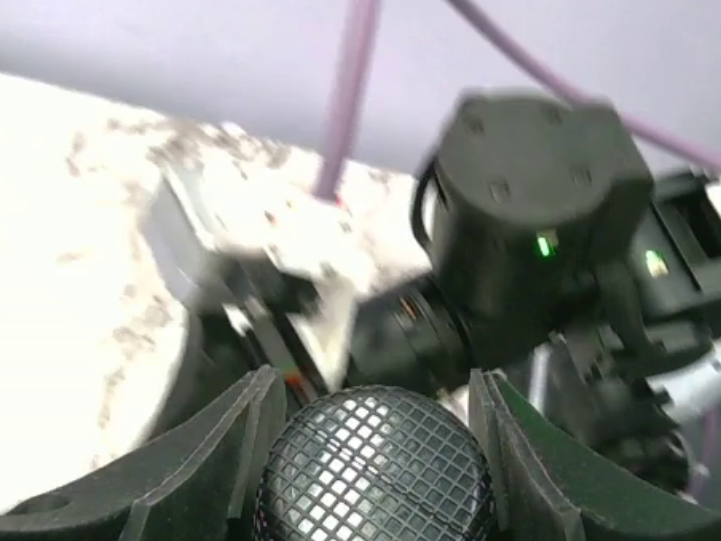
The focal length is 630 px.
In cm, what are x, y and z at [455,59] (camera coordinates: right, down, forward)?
(9.3, -20.5, 61.7)

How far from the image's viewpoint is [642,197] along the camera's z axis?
0.664ft

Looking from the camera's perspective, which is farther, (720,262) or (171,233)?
(720,262)

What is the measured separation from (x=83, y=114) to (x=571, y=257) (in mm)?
654

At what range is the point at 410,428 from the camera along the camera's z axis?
0.352 feet

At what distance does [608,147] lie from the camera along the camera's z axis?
0.200 metres

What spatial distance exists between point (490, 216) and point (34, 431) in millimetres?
461

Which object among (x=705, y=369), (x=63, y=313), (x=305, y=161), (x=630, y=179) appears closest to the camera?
(x=630, y=179)

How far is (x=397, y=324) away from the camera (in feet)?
0.807

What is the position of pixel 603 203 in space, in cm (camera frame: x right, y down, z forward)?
(7.8, -2.1, 19.6)

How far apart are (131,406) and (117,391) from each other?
0.019 meters

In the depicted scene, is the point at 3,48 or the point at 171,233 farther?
the point at 3,48

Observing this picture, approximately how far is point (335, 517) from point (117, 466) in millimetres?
33

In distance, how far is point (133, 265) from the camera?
0.607 m

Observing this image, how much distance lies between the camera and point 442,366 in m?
0.245

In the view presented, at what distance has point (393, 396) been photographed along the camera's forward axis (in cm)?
11.4

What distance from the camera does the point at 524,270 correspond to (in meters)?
0.206

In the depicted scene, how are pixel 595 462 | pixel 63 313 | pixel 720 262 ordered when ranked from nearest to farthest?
1. pixel 595 462
2. pixel 720 262
3. pixel 63 313

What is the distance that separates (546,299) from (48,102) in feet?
2.211

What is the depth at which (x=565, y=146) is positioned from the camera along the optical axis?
0.657 ft

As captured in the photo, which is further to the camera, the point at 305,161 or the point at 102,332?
the point at 305,161

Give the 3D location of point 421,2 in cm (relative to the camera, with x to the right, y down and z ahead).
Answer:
(5.7, -24.5, 58.4)

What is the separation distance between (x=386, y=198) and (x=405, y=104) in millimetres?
101
